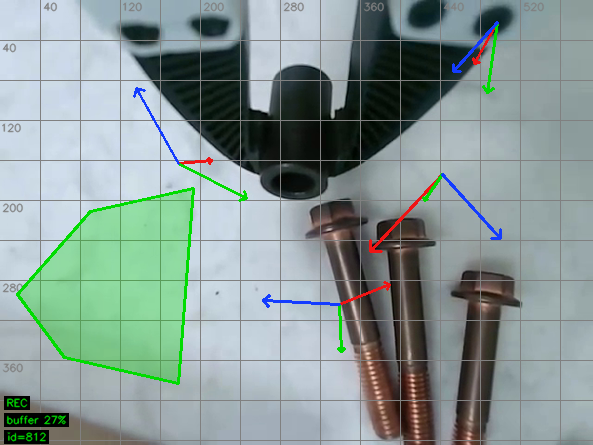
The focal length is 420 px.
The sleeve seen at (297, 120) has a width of 0.9 inches.
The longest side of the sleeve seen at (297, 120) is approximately 1.6 inches.
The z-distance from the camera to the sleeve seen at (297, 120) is 4.6 inches.
